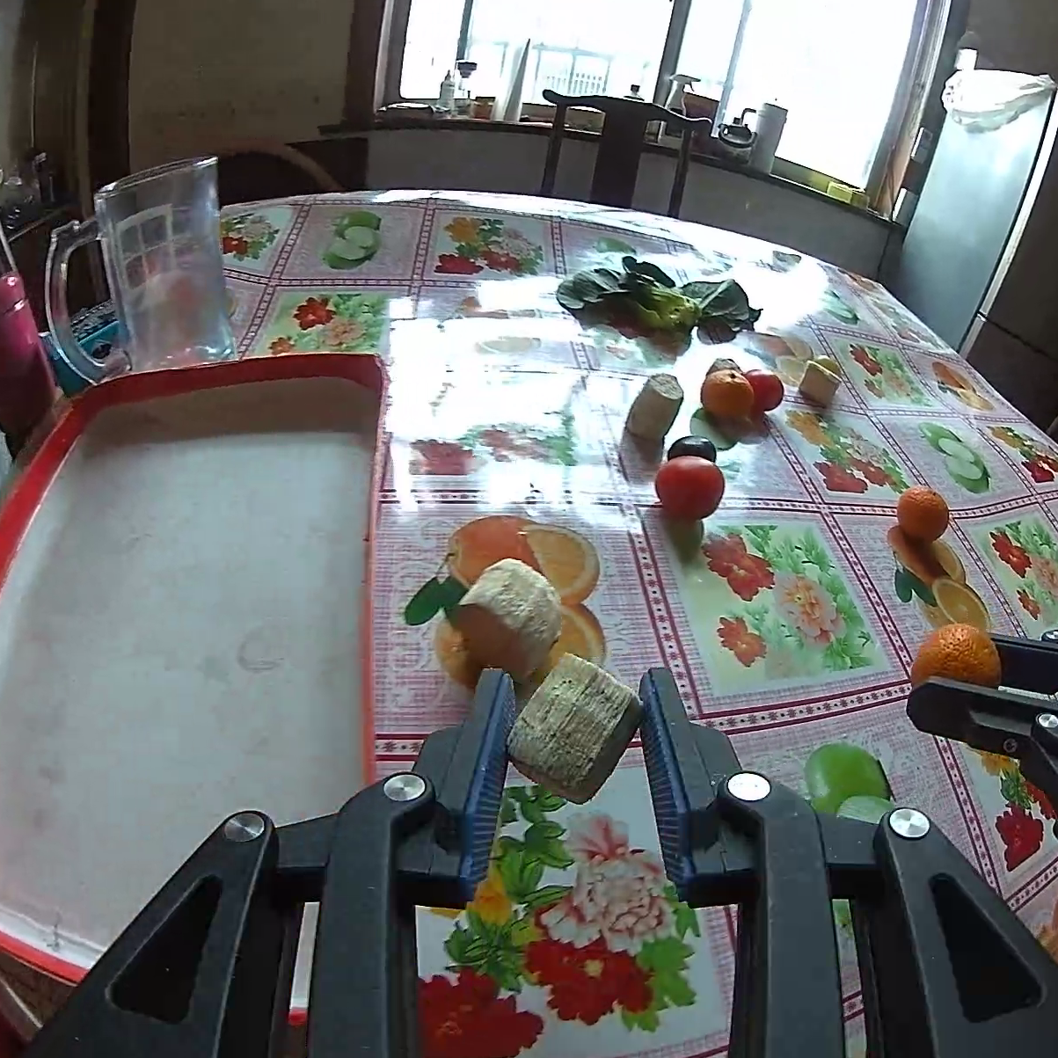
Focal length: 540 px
Input: In image coordinates, is the red-rimmed white tray @ (153,660) located right or left of the pale cut fruit chunk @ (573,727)?
Output: Left
Input: Imagine the robot picked up the red-rimmed white tray @ (153,660) and placed it at the pale cut fruit chunk. Would it have moved the object closer to the camera or farther from the camera?
Output: Closer
Input: Which horizontal direction should the orange @ (959,652) be moved so that it is in the centre of the image, not off to one side?
Output: Left
